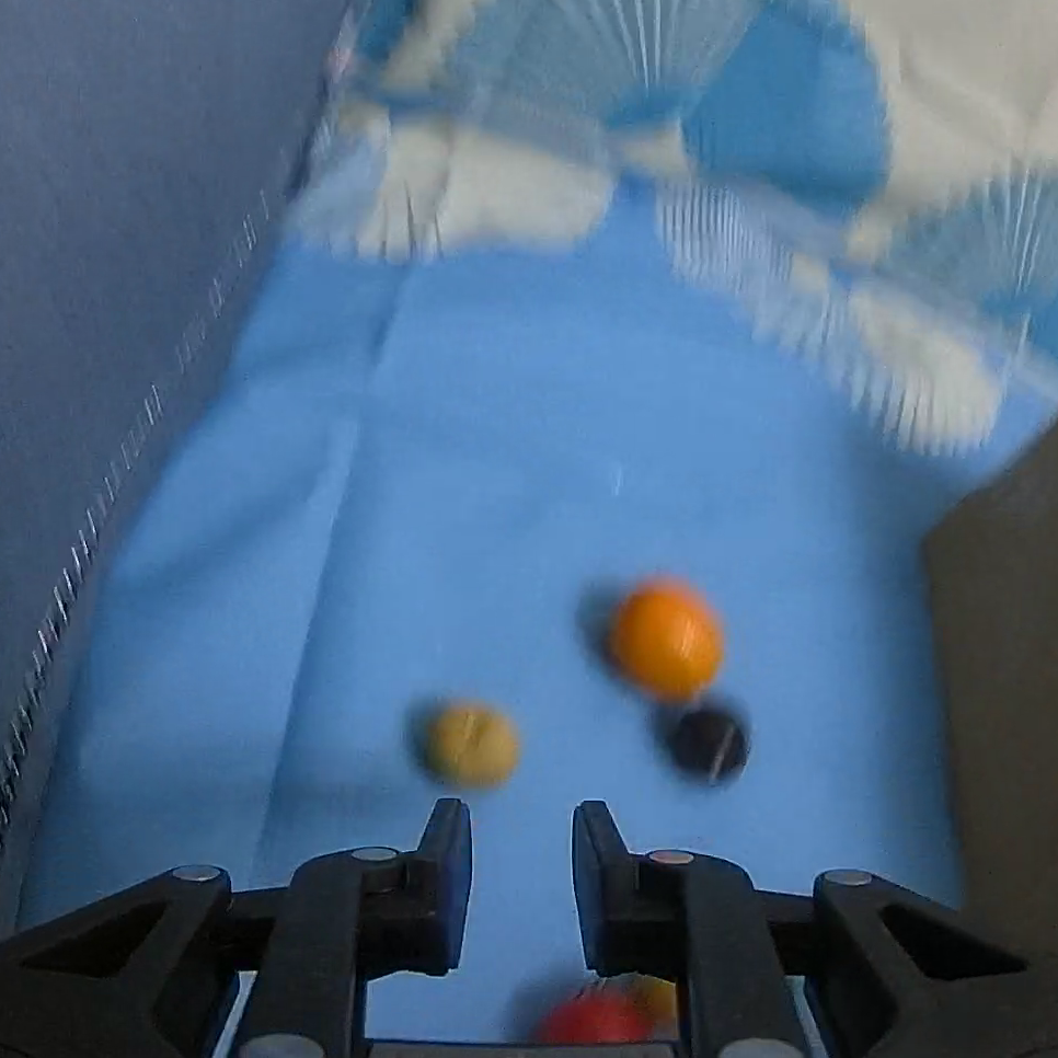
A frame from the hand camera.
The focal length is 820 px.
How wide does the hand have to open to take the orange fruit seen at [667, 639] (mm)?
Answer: Approx. 40 millimeters
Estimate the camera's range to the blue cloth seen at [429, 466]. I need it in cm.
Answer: Approx. 30.0 centimeters
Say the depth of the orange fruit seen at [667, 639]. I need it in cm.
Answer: Approx. 26.4 centimeters
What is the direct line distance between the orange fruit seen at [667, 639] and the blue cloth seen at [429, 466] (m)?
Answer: Approx. 0.110 meters
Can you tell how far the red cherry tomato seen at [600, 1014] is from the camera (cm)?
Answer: Approx. 20.4 centimeters
